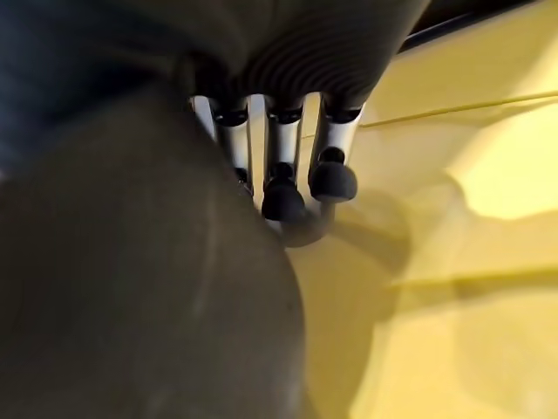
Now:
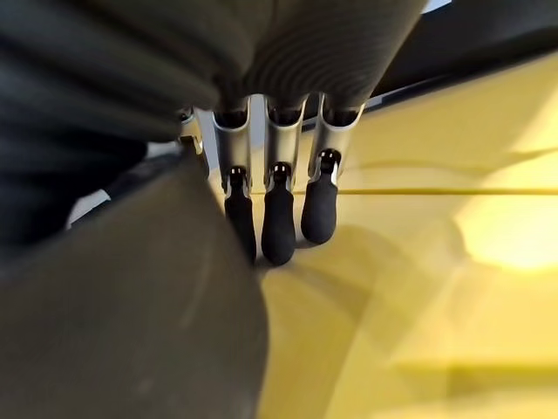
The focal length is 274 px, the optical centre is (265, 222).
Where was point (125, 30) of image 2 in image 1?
on the gripper
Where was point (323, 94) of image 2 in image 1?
on the gripper
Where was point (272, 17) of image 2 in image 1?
on the gripper
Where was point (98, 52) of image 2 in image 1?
on the gripper
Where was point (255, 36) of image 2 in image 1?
on the gripper
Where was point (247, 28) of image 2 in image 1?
on the gripper
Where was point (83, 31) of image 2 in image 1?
on the gripper
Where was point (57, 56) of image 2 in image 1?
on the gripper
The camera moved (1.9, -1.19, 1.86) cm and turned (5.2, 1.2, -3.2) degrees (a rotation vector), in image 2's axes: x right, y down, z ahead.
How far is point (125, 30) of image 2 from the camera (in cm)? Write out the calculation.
In image 1: it moves with the camera, so can't triangulate
Estimated depth ≈ 3.6 cm
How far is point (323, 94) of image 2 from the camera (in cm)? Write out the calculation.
In image 1: it moves with the camera, so can't triangulate
Estimated depth ≈ 6.9 cm
